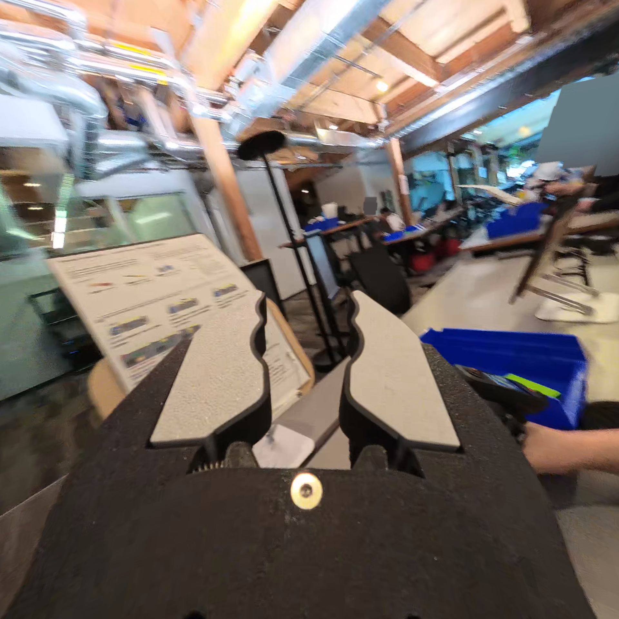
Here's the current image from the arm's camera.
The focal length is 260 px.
1. What's the z-distance of the surface at 146,233 from the camera?
Approximately 3.90 m
2. Which is at less depth: the surface at 604,243 or the surface at 63,401?
The surface at 604,243
3. Which has the larger depth value, the surface at 146,20 or the surface at 510,122?
The surface at 510,122
